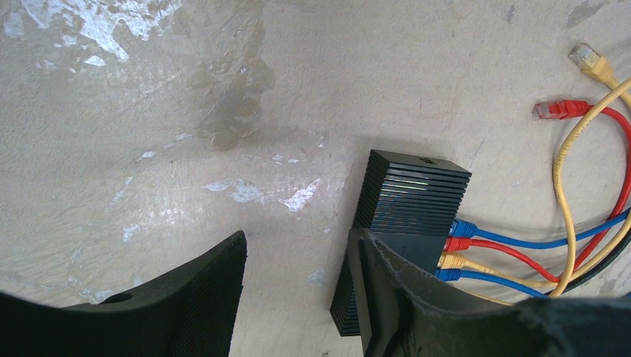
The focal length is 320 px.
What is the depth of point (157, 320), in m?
0.06
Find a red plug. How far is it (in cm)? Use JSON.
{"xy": [564, 109], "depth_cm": 24.7}
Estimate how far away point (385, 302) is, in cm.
9.5
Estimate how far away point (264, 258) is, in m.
0.23
